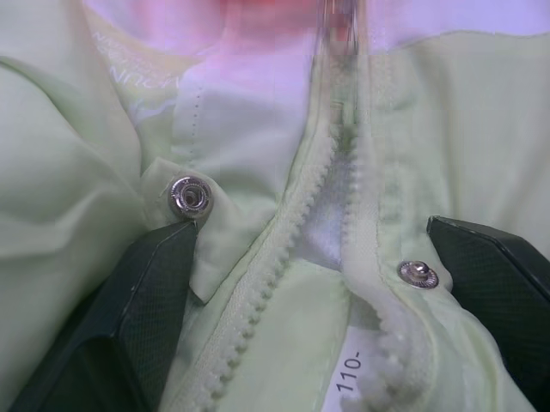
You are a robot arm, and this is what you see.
Prompt: Is distance camera to the zipper at x=302, y=196 smaller than 20 cm?
Response: yep

Prompt: Checking: how far is the snap stud at x=190, y=196 from my camera right now in cm?
Response: 9.3 cm or so.

Prompt: What distance is there between the snap stud at x=190, y=196 and point x=173, y=24 in cm?
Response: They're about 7.3 cm apart.

Prompt: in the picture how much farther away point x=173, y=24 is than point x=421, y=227
In cm, please.
Response: Approximately 2.7 cm.

